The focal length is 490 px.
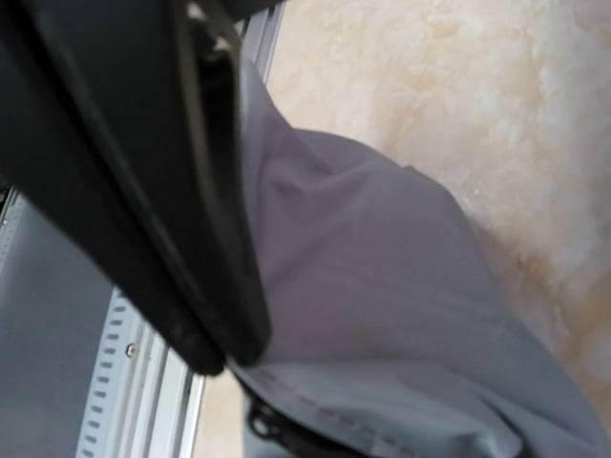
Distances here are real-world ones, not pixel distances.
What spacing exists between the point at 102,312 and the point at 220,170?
314 mm

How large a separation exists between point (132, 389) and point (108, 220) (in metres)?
0.273

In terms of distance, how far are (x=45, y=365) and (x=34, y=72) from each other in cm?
41.8

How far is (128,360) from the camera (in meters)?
0.326

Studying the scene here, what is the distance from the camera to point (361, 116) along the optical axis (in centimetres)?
27.7

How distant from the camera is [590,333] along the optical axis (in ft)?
0.517

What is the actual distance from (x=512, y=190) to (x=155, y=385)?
0.241 meters

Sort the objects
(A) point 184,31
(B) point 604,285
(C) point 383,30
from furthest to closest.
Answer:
1. (C) point 383,30
2. (B) point 604,285
3. (A) point 184,31

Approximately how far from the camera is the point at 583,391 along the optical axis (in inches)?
5.98

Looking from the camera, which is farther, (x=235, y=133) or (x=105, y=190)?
(x=235, y=133)

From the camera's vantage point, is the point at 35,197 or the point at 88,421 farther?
the point at 88,421

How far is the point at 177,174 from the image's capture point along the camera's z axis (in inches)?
2.88

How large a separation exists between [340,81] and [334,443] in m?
0.255

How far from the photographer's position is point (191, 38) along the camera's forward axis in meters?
0.071

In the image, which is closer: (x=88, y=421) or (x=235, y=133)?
(x=235, y=133)

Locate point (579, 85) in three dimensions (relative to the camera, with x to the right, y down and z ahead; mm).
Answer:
(124, -64, 195)

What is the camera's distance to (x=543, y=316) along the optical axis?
17.1cm

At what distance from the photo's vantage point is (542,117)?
20.2 centimetres

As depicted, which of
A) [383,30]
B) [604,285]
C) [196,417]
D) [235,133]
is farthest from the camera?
[383,30]

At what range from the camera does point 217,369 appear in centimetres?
9.0

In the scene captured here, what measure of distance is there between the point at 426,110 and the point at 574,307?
0.128 metres

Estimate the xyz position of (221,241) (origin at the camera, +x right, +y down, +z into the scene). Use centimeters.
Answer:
(-1.3, 0.2, 8.0)

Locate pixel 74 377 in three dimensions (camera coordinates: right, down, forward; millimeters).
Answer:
(-182, 119, 363)
